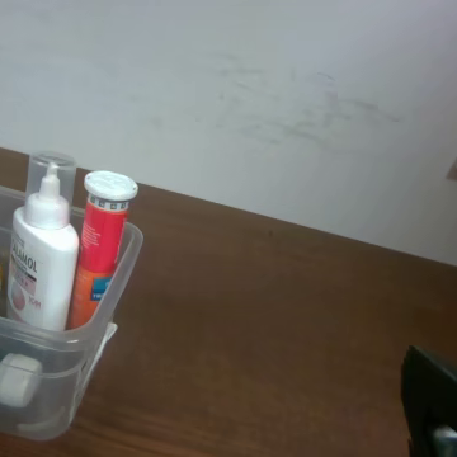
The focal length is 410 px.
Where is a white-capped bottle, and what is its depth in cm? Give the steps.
Pixel: (43, 234)
Endpoints: (12, 244), (78, 249)
Size in pixels = sqrt((78 - 12)^2 + (249 - 244)^2) = 66 px
Actual size: about 4.6 cm
Distance from the camera = focal length * actual size / size in pixels = 410 * 4.6 / 66 = 28.6 cm
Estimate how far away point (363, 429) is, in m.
0.314
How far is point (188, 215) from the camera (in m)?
0.569
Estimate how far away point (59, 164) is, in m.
0.264
